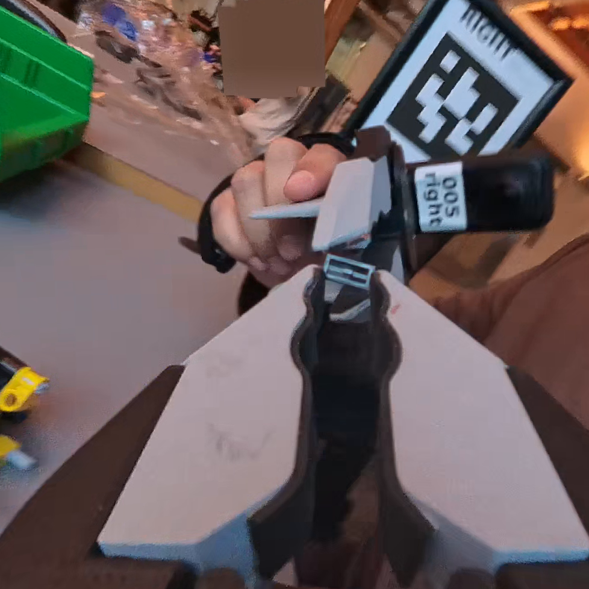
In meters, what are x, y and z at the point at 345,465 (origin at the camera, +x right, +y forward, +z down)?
(0.056, 0.486, 0.178)

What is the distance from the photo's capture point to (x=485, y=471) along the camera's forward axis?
70 mm

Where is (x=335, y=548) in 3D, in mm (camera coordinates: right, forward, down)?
(36, 380, 207)

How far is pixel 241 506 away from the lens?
6.9cm

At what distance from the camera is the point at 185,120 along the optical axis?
91.7 cm

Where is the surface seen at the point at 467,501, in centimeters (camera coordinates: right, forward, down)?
(2.5, 6.6, 3.0)

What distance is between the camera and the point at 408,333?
0.101m

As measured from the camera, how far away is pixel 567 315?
0.319 m

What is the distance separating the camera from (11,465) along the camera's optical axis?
192 millimetres

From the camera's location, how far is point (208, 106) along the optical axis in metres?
0.666

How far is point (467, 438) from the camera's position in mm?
76

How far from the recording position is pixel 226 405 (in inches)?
3.41
